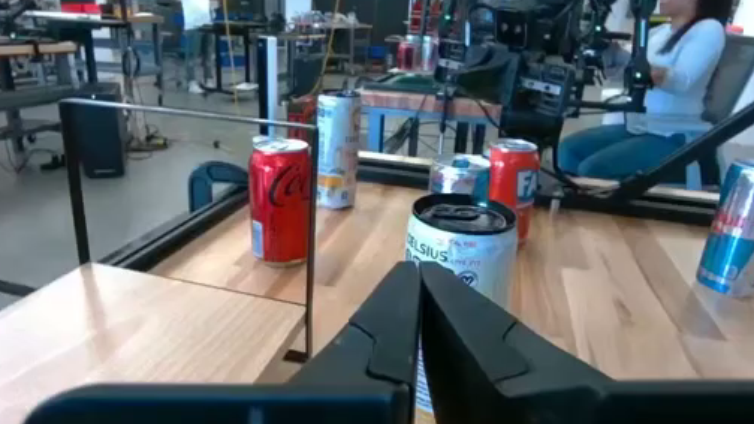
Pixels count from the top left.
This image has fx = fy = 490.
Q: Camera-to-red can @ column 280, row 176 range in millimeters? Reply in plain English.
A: Looks like 467 millimeters.
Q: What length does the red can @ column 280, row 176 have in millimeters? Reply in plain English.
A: About 128 millimeters, I think.
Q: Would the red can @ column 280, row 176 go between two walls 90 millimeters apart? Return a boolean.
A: True
